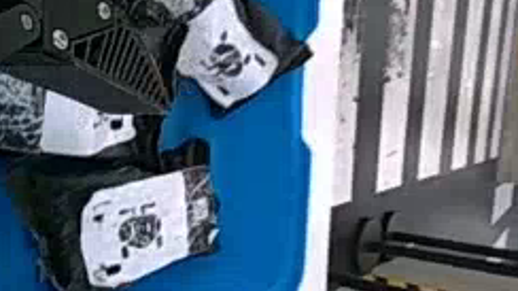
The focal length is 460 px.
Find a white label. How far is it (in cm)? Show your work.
Location: (134, 230)
Edge pixels: (82, 244), (187, 219)
Size in pixels = sqrt((187 - 82)^2 + (244 - 219)^2) = 108 px
Actual size: about 6.4 cm
Depth = focal length * actual size / size in pixels = 460 * 6.4 / 108 = 27.3 cm
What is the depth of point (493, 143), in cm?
578.9
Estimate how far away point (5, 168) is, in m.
0.23
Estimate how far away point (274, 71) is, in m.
0.31
